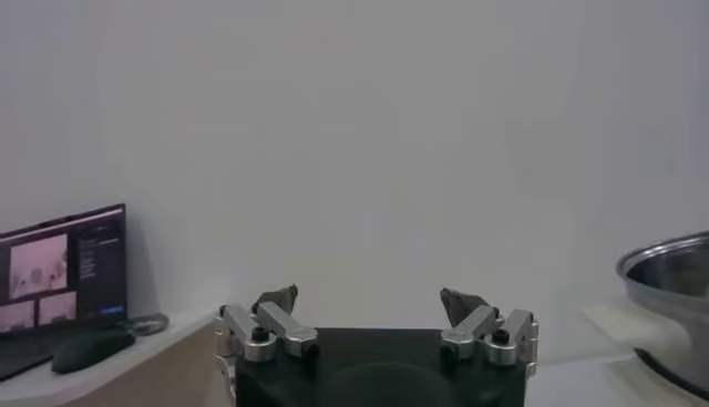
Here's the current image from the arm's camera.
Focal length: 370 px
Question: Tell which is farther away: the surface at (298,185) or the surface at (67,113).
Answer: the surface at (67,113)

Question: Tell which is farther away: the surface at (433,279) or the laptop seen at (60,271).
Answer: the laptop seen at (60,271)

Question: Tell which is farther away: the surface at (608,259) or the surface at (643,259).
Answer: the surface at (608,259)

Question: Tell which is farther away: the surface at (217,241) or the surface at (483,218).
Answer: the surface at (217,241)

